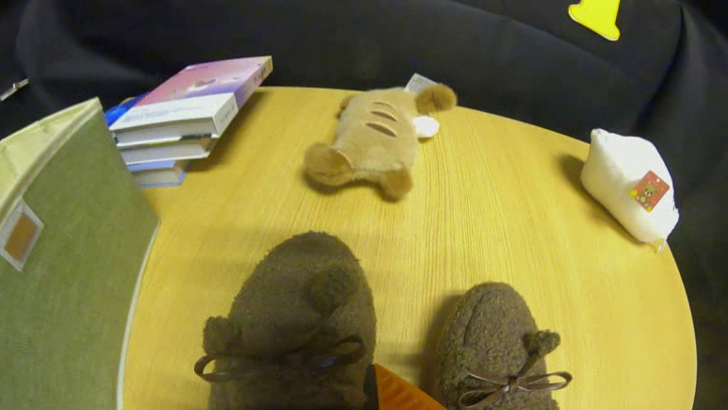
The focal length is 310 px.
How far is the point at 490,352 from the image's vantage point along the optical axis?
0.162 metres

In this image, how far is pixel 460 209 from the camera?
1.103 feet

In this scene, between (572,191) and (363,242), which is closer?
(363,242)

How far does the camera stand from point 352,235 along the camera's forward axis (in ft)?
0.990

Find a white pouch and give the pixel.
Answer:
[629,182]

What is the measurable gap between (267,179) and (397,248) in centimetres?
18.1

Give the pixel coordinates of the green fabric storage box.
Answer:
(45, 271)

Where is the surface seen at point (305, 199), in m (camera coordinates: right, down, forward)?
(-0.064, -0.008, 0.336)

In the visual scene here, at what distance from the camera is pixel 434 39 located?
20.24 inches

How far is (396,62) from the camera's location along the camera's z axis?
22.25 inches

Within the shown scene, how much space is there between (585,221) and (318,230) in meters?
0.346

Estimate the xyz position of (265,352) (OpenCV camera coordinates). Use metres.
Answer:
(-0.040, 0.067, 0.106)

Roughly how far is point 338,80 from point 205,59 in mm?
324

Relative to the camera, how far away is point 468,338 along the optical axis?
17.5 cm

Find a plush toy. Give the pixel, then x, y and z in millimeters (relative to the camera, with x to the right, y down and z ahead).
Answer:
(375, 139), at (12, -81, 324)

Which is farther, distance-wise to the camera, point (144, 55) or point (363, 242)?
point (144, 55)

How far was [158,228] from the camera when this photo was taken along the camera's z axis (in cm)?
28.5

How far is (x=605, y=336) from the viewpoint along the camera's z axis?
8.61 inches

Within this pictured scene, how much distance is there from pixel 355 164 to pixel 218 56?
0.540 meters

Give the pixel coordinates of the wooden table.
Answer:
(501,205)

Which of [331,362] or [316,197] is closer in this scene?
[331,362]
